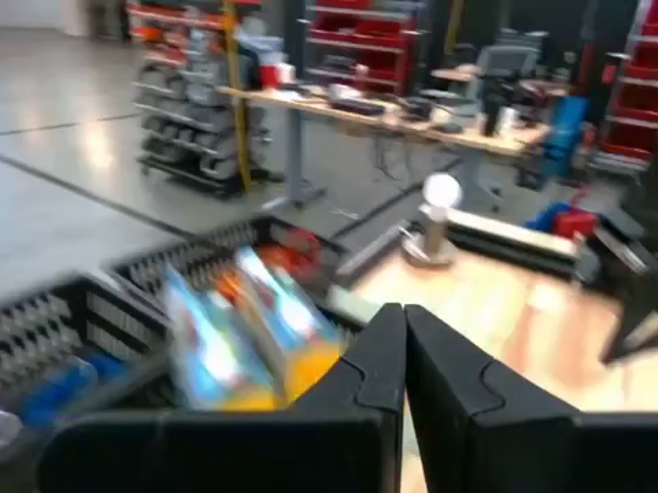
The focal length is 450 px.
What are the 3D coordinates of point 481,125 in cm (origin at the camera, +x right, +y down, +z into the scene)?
(71.6, -56.8, 202.8)

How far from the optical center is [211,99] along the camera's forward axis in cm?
282.9

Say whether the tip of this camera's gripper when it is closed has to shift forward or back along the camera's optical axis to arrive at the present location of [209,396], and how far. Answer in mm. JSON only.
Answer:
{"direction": "forward", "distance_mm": 55}

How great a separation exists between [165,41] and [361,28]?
2.278 meters

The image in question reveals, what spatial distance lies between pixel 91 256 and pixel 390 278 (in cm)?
213.6

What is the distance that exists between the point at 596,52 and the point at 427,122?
91.16 inches

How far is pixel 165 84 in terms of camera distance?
118.88 inches

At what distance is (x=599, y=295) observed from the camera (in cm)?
69.9

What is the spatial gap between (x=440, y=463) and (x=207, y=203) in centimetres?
311.4

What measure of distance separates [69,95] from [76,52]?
34.43 inches

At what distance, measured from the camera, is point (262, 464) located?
3.6 cm

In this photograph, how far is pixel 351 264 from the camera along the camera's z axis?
0.728m

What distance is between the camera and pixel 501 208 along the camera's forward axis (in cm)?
305.1

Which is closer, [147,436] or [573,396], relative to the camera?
[147,436]

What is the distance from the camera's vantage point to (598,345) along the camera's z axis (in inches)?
22.87

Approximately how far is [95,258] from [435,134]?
5.977 ft

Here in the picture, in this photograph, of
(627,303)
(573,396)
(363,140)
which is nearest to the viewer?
(627,303)

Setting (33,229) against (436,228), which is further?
(33,229)

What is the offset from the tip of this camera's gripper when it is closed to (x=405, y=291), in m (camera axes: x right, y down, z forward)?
(0.101, 0.050, 0.581)

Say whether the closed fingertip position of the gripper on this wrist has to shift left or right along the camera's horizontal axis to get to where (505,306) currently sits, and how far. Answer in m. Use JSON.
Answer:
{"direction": "right", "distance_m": 0.253}

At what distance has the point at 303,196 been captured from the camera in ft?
10.628

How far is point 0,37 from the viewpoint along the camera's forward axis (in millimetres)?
5660

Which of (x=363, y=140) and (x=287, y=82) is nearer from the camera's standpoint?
(x=287, y=82)

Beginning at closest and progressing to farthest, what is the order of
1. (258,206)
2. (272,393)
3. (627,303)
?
(272,393)
(627,303)
(258,206)

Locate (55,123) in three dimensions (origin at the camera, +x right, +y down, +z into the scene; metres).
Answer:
(-2.583, -1.164, 4.408)

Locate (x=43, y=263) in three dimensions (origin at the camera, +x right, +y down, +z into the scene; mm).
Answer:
(-1411, 85, 2301)

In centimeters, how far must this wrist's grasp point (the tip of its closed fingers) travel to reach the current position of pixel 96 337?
50.7
